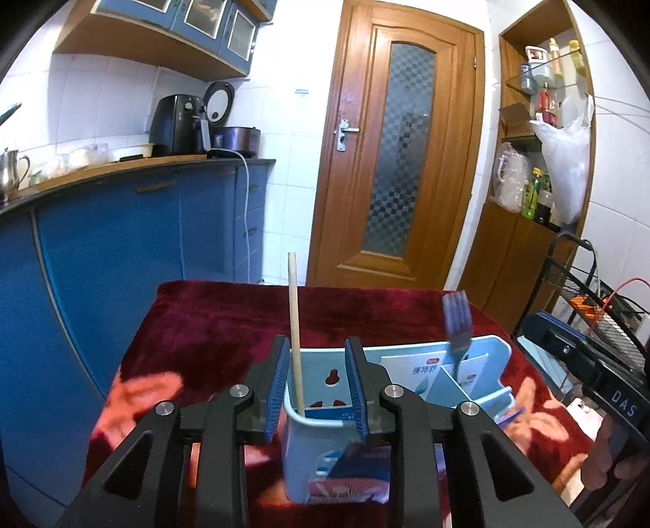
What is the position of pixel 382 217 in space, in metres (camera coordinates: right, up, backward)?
(0.349, 0.334, -1.327)

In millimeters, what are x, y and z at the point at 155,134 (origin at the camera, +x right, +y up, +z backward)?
(-666, 585, -732)

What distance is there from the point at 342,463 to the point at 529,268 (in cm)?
96.5

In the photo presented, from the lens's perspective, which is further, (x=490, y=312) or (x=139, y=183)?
(x=490, y=312)

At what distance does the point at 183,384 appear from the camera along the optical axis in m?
0.21

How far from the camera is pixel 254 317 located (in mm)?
334

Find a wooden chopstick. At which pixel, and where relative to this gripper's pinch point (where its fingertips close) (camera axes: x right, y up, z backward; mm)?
(295,321), offset (-14, 10, -11)

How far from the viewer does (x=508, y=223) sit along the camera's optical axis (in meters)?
0.83

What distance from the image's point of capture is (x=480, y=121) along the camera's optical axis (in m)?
0.97

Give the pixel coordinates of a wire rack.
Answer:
(601, 297)

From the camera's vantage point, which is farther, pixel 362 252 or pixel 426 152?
pixel 362 252

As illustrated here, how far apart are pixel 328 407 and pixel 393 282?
136.7cm

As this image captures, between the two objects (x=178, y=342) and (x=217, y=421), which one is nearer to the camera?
(x=217, y=421)

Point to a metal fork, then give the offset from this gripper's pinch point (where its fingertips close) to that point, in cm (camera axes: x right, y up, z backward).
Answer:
(457, 325), offset (10.6, -0.2, -3.8)

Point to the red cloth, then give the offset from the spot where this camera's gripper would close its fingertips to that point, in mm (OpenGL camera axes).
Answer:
(228,325), offset (-119, -27, -177)

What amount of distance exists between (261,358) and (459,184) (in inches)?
53.85

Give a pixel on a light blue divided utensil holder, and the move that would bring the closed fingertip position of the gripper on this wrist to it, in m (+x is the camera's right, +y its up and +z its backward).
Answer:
(494, 353), offset (0.159, -0.034, -0.049)

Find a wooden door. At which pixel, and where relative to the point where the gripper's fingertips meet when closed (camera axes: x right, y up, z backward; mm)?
(398, 163), offset (420, 644, -1054)

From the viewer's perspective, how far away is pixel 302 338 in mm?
311

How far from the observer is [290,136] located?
122.0cm

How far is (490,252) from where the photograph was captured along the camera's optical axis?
3.175 ft

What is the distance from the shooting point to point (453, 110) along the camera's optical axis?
0.98 meters

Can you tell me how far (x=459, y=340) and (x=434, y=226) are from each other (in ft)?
4.23
